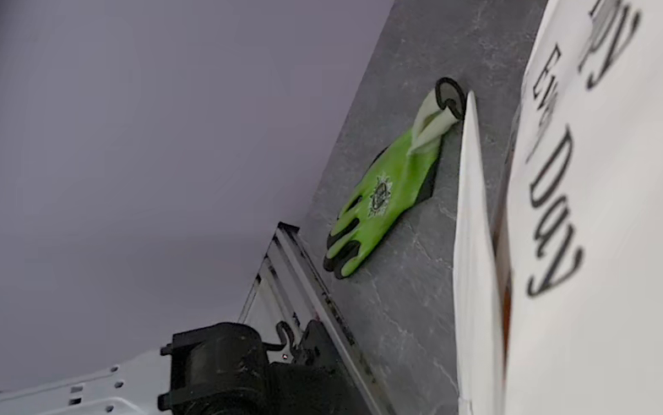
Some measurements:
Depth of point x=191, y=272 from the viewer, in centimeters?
82.9

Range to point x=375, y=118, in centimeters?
67.5

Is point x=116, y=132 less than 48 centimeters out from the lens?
No.

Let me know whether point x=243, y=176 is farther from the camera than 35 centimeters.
Yes.

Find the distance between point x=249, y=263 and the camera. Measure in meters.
0.848

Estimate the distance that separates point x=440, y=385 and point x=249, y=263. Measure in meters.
0.454

